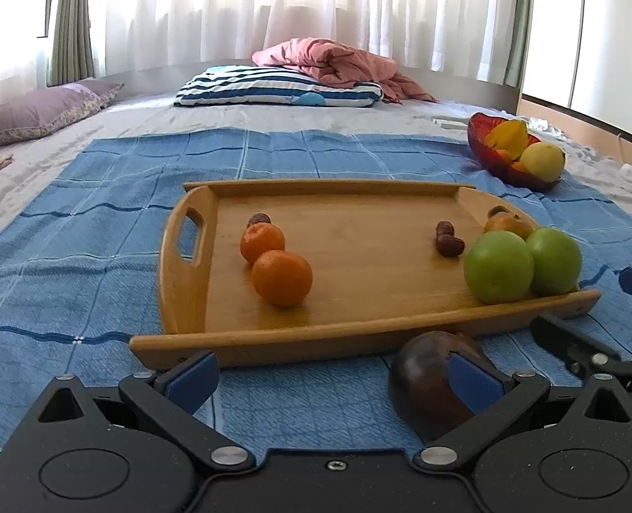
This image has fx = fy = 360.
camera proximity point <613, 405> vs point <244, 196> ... point <613, 405>
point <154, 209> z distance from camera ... 0.388 m
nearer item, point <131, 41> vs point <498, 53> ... point <131, 41>
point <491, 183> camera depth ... 0.528 m
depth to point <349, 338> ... 0.213 m
